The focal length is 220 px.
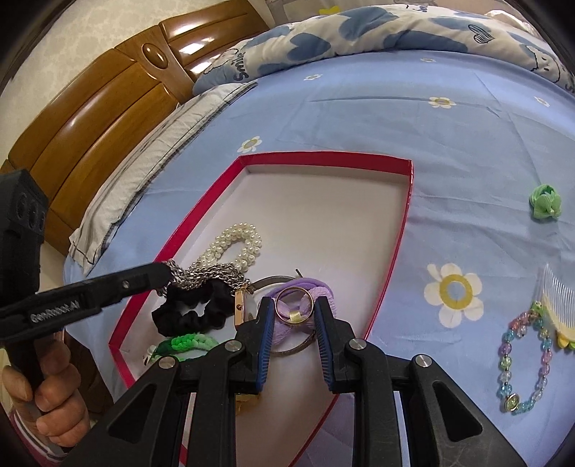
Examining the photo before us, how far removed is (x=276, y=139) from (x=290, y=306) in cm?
26.7

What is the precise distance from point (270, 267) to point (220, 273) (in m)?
0.042

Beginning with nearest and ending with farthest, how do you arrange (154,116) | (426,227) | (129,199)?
(426,227) < (129,199) < (154,116)

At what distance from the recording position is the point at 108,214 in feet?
1.239

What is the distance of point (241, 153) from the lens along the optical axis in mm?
322

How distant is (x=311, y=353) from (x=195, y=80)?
1.188 m

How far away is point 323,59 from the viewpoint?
21.25 inches

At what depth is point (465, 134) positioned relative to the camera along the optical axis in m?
0.179

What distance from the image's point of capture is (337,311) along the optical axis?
0.141 meters

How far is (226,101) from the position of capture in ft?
1.807

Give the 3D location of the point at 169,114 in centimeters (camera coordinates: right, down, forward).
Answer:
(-54.1, -58.1, 73.5)

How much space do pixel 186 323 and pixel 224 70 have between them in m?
0.881

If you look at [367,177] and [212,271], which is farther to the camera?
[367,177]

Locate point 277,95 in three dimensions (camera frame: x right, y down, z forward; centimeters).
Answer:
(-3.6, -36.2, 44.0)

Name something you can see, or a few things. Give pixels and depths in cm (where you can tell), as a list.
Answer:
- beaded bracelet [521,362]
- purple hair tie [307,325]
- green hair tie [544,207]
- gold ring [295,305]
- chain [204,274]
- scrunchie [193,312]: 16.1 cm

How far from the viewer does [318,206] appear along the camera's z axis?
202 mm

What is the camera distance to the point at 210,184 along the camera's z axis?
304mm

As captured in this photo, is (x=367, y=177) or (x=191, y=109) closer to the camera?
(x=367, y=177)
